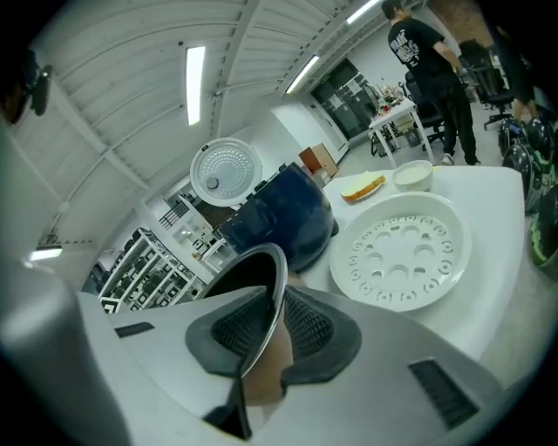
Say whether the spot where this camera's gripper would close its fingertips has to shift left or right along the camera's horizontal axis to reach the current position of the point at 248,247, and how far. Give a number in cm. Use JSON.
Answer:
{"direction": "left", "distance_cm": 5.1}

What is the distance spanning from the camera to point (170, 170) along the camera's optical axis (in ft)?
8.042

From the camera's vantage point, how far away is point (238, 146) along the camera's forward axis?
456 millimetres

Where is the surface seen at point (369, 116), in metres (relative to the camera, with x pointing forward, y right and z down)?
(2.922, 2.875, -3.271)

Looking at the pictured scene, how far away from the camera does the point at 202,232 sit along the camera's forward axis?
461.1cm

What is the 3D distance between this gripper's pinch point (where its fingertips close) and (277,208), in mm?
148

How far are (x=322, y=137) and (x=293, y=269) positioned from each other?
4254 mm

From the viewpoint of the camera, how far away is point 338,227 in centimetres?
33.0

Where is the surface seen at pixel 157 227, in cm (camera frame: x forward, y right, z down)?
(227.9, -258.2, 13.7)

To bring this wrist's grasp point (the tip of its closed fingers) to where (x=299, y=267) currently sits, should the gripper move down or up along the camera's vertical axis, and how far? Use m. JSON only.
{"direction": "down", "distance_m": 0.049}

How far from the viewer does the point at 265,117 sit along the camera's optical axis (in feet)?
9.589

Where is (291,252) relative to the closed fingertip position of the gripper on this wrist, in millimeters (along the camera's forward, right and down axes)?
(146, 36, 7)

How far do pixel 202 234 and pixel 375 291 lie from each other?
534.8 cm

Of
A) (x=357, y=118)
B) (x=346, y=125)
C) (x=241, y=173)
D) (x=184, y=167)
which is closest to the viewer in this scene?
(x=241, y=173)

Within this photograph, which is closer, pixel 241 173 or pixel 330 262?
pixel 330 262

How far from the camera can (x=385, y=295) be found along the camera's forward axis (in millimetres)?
131

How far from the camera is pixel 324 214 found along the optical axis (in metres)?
0.272

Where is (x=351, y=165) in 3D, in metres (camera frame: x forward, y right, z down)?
(2.813, 1.831, -1.355)

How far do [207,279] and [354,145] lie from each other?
5880 millimetres

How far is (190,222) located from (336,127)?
249.49 inches

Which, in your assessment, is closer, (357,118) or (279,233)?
(279,233)

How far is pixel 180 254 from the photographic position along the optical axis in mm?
2408

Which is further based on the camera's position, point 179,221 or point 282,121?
point 179,221

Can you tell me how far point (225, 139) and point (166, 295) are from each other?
308.9 centimetres

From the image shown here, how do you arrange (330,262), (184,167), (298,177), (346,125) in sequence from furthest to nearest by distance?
(346,125)
(184,167)
(298,177)
(330,262)

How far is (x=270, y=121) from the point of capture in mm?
2943

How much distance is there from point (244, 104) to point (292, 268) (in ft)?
12.491
